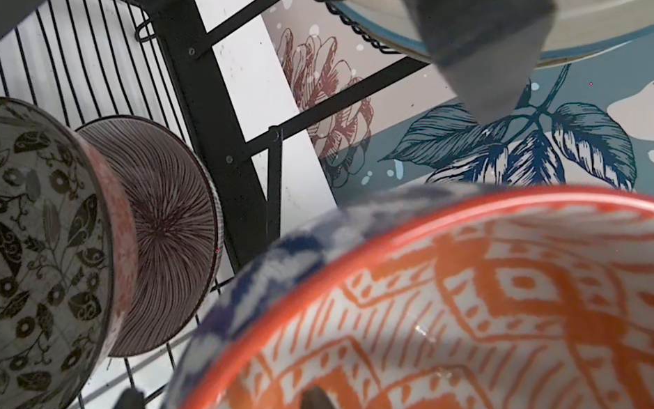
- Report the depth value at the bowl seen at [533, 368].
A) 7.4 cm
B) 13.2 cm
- B
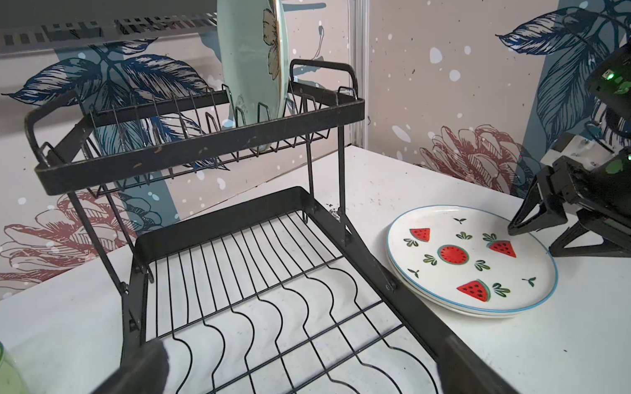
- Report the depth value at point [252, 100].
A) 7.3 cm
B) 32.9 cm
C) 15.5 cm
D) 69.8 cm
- B
